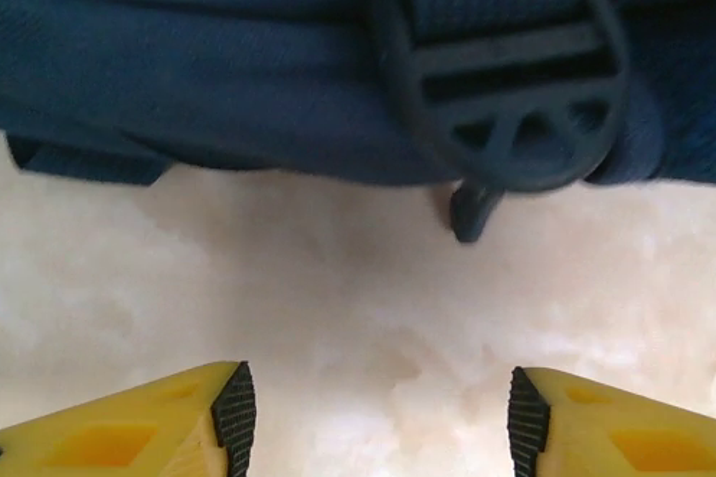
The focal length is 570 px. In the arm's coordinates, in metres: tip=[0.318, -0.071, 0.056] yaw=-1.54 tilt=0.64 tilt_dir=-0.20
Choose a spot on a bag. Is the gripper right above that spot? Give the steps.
Bag: pixel (523, 15)
Going straight down, the gripper lands at: (351, 358)
Error right in the picture ≈ 0.016 m
Error up in the picture ≈ 0.056 m
Picture right, in the arm's axes = (cos(yaw), sin(yaw)) = (cos(-1.54), sin(-1.54)) = (0.031, -1.000)
Picture up, in the arm's axes = (-sin(yaw), cos(yaw)) = (1.000, 0.031)
Move = error right × picture right + error up × picture up = 0.016 × (0.031, -1.000) + 0.056 × (1.000, 0.031) = (0.056, -0.014) m
Target = tip + move = (0.318, -0.071) + (0.056, -0.014) = (0.374, -0.085) m
Distance to move = √(0.056² + (-0.014)²) = 0.058 m
Lined up (within 0.02 m)? 0.058 ≥ 0.02, so no
